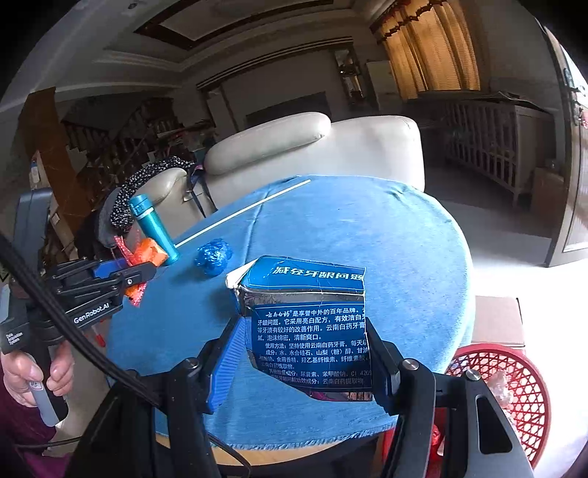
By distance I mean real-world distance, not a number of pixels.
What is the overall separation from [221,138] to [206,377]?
5.16 metres

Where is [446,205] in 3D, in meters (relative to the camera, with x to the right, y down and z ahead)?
(1.182, -0.423, 1.477)

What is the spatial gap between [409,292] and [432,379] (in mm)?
239

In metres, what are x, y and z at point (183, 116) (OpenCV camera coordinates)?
(-2.560, -3.190, 3.849)

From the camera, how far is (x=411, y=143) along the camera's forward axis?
71.6 centimetres

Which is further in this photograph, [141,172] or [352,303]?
[141,172]

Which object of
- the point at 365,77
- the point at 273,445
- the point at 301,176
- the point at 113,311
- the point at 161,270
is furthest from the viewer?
the point at 365,77

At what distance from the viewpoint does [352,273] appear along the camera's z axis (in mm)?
110

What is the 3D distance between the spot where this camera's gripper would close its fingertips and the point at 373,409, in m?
0.14

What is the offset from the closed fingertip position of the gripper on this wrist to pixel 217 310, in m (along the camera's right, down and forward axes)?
(-0.140, 0.052, 0.238)

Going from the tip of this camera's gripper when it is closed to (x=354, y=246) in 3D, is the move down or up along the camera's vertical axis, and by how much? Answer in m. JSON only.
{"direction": "up", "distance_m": 0.058}

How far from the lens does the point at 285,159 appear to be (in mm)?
806

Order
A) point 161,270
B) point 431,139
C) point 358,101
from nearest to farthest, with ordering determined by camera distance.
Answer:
point 161,270 < point 431,139 < point 358,101

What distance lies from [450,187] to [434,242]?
1.90m

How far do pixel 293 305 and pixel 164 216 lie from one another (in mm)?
1086

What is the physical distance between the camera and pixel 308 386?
94 mm

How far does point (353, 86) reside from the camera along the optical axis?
354.8 centimetres

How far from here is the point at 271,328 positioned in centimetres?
10.3

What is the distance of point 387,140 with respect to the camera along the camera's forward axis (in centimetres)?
71.5

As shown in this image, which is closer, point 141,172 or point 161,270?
point 161,270

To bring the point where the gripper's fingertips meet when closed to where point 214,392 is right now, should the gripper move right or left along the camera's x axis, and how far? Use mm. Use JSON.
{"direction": "left", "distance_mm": 30}

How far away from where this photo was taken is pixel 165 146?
2781 millimetres

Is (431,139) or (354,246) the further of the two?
(431,139)

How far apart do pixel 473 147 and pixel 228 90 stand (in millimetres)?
4571

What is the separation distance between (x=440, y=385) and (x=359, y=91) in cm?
513.1

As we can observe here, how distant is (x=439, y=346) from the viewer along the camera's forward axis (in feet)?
0.66

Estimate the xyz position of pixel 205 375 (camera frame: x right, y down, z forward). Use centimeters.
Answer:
(-3.3, 4.2, 6.8)
